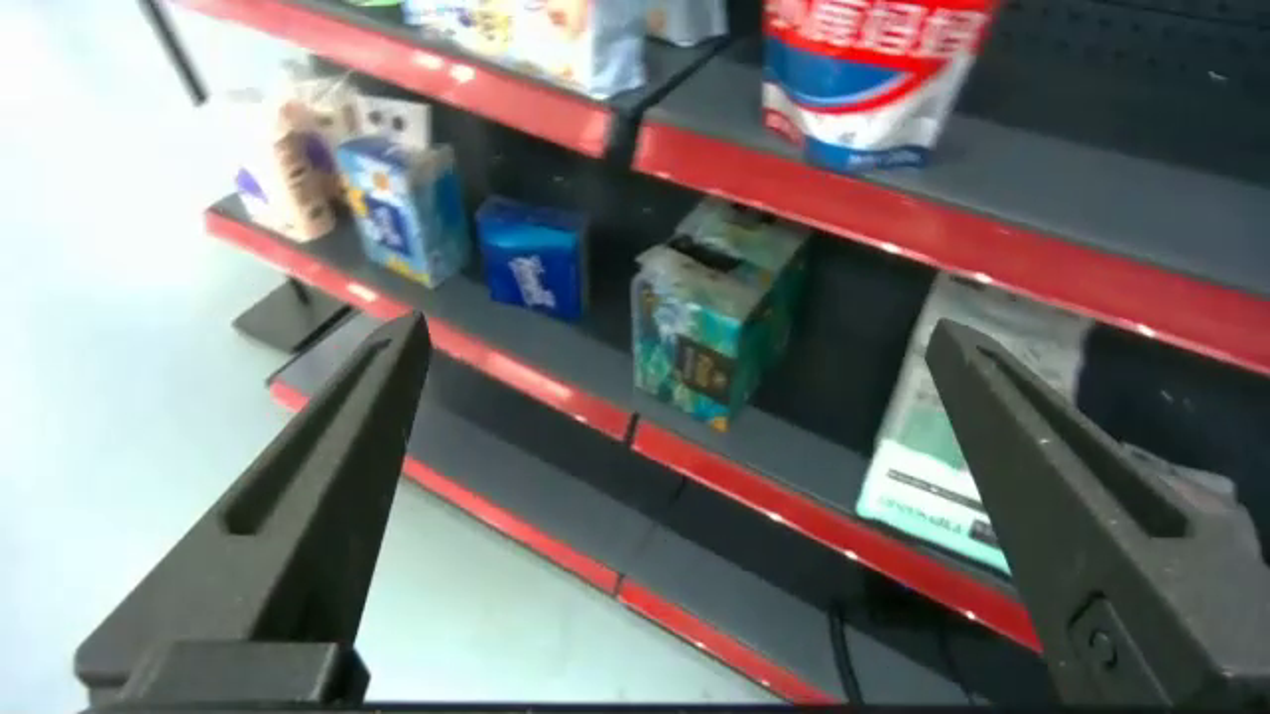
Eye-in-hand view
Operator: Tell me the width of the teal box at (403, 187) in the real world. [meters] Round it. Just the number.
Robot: 0.15
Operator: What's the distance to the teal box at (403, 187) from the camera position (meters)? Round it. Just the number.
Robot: 0.81
